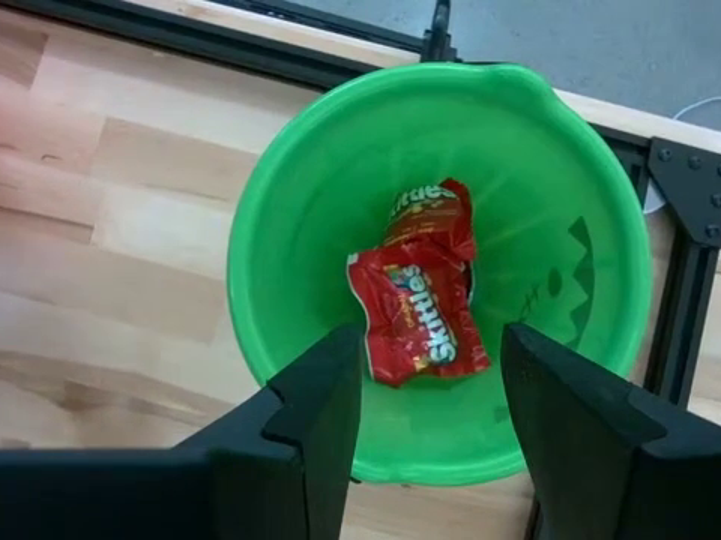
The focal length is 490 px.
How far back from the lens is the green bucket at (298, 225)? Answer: approx. 235 mm
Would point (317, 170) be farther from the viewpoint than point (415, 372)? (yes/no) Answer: no
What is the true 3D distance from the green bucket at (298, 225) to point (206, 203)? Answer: approx. 125 mm
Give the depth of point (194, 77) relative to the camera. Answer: approx. 339 mm
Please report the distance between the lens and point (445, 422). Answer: approx. 225 mm
